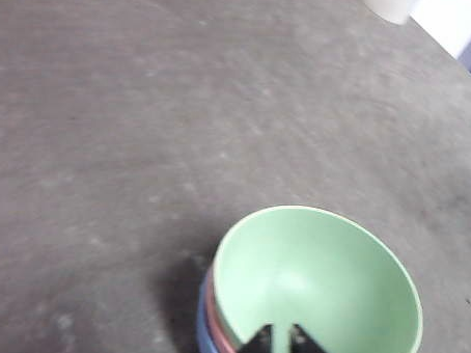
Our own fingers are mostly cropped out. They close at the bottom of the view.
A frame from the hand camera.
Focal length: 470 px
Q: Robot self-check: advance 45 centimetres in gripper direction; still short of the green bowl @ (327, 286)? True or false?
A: false
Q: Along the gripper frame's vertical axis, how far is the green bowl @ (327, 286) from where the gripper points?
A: Go 10.2 centimetres down.
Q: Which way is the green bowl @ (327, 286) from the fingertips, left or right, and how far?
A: I'd say 3.9 centimetres right.
